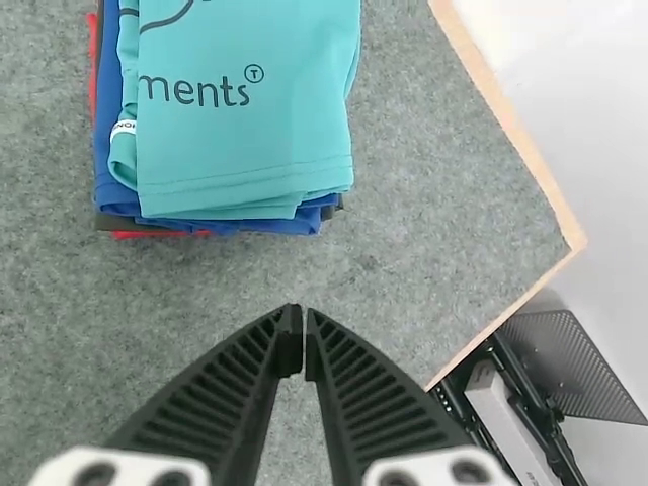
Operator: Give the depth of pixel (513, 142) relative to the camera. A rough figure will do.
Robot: 17 inches
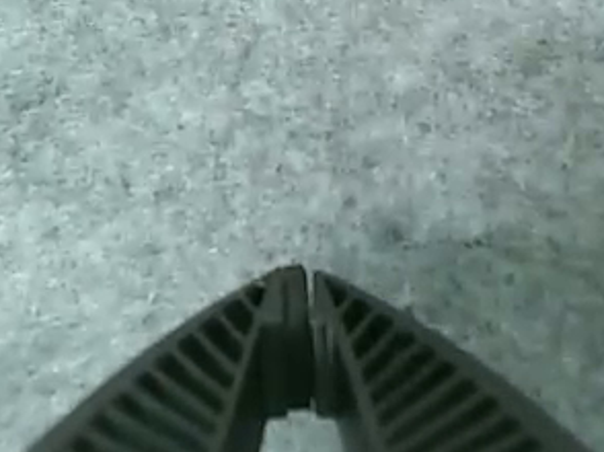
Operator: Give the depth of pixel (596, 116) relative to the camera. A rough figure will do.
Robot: 6 inches
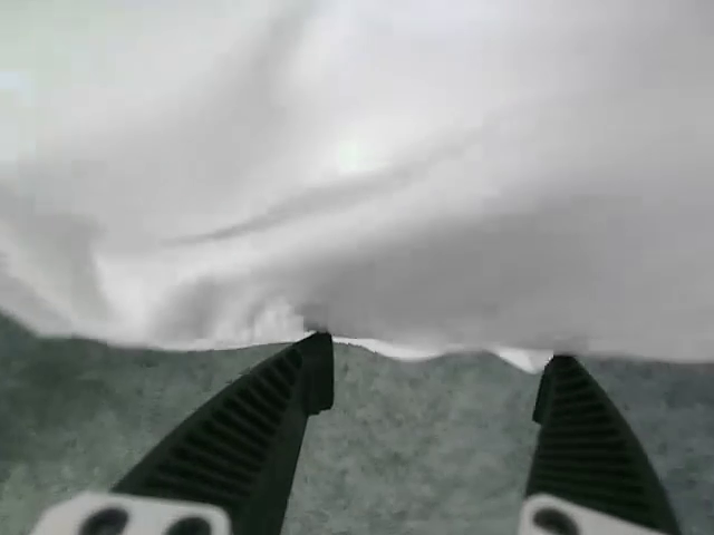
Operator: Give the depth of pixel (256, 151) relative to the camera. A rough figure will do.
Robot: 5 inches
